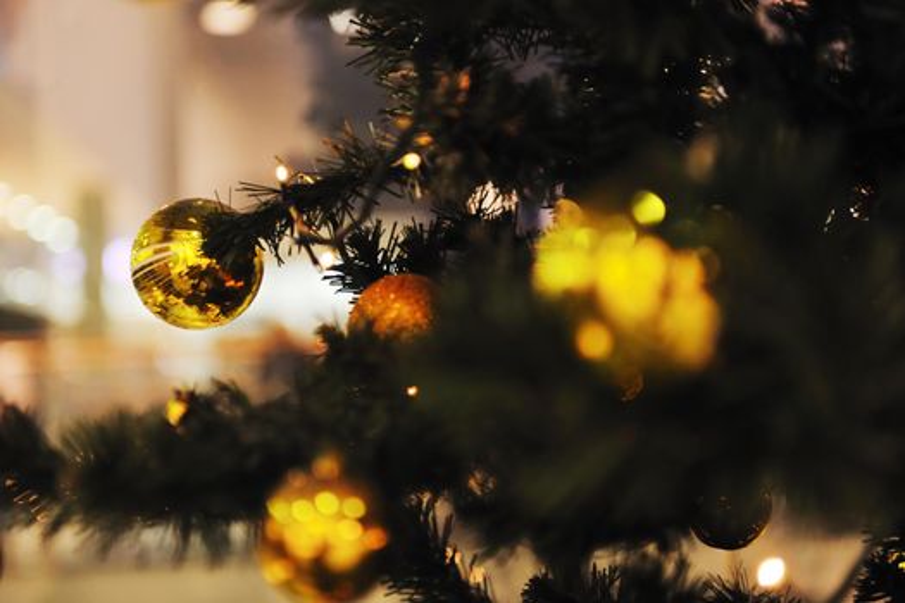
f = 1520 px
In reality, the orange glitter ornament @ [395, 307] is 4.8 centimetres wide.
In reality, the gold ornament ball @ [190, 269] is 8.3 centimetres wide.
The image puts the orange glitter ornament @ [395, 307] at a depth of 83.2 centimetres.
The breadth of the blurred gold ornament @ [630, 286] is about 7.1 centimetres.
